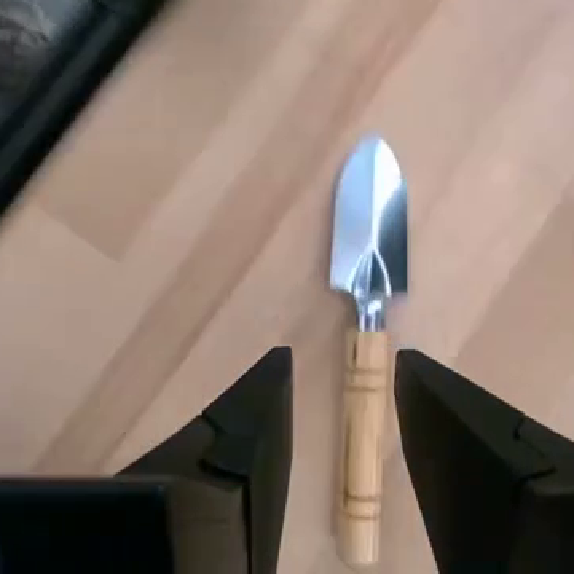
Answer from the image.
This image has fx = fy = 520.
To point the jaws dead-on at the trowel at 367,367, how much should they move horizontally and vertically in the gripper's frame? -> 0.7in to the right, 2.1in down
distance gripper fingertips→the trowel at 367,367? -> 4.4in
